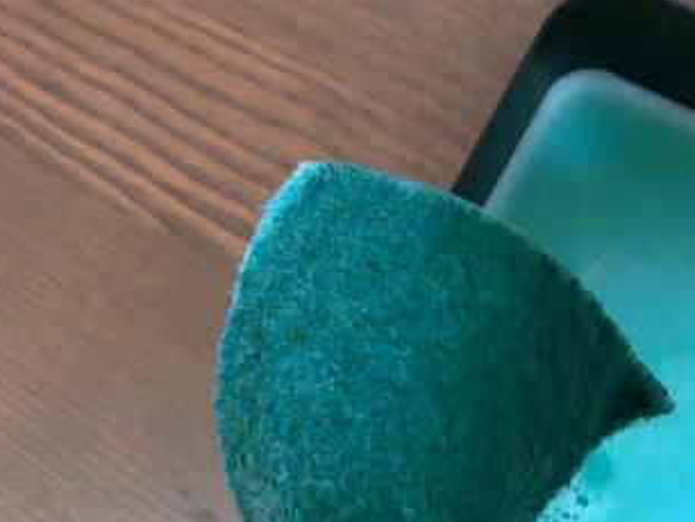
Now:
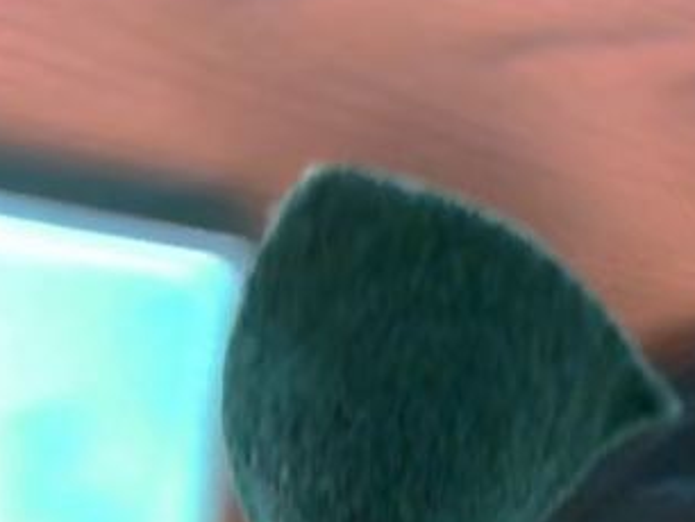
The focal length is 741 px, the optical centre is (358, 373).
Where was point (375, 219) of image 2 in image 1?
moved
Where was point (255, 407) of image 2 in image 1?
moved
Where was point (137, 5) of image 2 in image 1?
out of view
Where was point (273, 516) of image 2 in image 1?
moved
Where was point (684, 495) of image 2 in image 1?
out of view
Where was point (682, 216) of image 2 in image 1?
out of view
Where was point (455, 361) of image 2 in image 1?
moved
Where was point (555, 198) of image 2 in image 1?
out of view
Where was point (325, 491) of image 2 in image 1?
moved
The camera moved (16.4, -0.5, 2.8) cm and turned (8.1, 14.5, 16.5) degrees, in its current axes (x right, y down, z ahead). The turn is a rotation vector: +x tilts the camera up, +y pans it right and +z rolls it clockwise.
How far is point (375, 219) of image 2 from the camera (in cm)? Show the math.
Same point in image 1: it moved, so can't triangulate
Depth by eye ≈ 8.8 cm
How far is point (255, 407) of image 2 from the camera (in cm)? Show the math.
Same point in image 1: it moved, so can't triangulate
Depth by eye ≈ 8.4 cm
